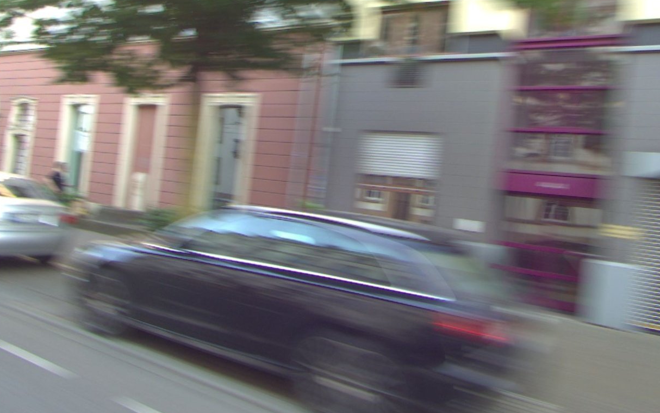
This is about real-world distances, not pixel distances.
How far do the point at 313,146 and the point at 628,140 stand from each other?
6375mm

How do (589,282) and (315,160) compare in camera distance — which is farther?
(315,160)

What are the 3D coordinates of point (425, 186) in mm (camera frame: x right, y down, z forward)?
(2043, -397, 11307)

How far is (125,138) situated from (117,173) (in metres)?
1.05

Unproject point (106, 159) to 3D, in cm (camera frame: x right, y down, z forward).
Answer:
(-675, -137, 1647)

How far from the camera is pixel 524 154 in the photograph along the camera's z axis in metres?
12.4

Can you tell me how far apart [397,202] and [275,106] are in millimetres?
3952

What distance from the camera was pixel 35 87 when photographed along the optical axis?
61.9ft

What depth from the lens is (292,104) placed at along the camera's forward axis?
42.0 feet

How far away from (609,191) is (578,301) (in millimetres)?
2821

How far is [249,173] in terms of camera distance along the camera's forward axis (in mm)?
13356

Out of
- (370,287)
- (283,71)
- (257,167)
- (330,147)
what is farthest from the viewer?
(257,167)

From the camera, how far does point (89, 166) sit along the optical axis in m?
16.9

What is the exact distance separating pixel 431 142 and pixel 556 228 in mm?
3740

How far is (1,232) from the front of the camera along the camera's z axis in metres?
7.54

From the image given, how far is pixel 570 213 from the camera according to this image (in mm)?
12304

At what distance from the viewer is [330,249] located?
13.9 feet

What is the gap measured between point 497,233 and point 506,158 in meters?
1.48

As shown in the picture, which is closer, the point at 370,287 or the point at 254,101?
the point at 370,287

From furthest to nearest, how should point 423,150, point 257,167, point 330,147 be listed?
point 257,167 > point 330,147 > point 423,150

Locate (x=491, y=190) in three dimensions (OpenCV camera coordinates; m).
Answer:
(3.14, -0.30, 10.33)

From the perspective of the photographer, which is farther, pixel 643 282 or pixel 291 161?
pixel 291 161

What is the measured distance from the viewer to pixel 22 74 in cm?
1934
